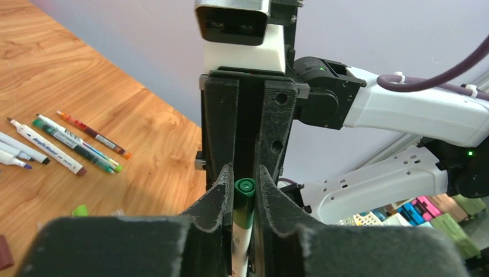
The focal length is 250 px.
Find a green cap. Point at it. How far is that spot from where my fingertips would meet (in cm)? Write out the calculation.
Where the fingertips would meet: at (246, 170), depth ~ 14.9 cm
Green cap: at (245, 184), depth ~ 12.9 cm
Forward = object depth - fingertip depth = 12.9 - 14.9 = -2.0 cm
Right of the fingertips ~ 0.0 cm
Down from the fingertips ~ 0.5 cm
Total distance = sqrt(forward**2 + right**2 + down**2) = sqrt((-2.0)**2 + 0.0**2 + 0.5**2) = 2.1 cm
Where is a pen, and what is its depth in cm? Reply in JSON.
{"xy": [40, 123], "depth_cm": 33.1}
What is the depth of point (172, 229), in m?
0.034
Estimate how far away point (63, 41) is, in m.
0.480
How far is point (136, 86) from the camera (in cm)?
55.3
